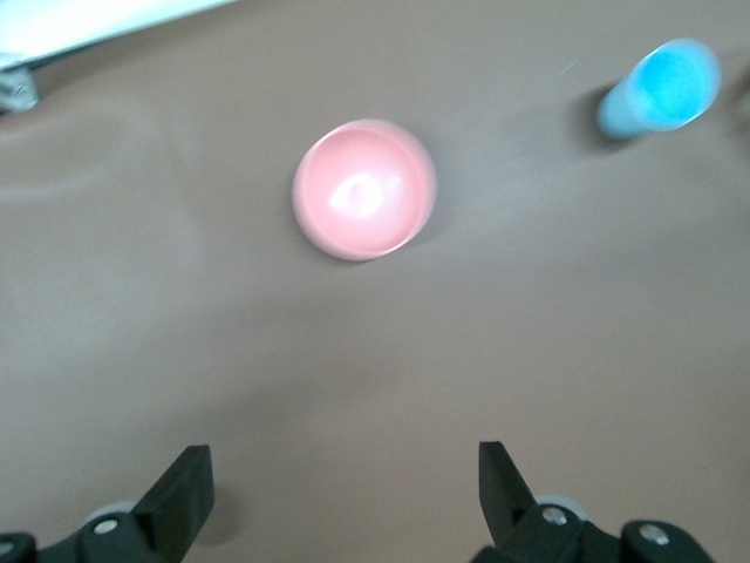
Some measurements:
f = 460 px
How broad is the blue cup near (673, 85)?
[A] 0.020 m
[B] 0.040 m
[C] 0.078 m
C
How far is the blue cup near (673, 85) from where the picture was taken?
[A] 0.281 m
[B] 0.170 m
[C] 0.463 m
C
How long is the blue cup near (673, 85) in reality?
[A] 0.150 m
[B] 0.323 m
A
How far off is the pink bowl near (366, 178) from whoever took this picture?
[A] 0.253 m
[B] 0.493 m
B
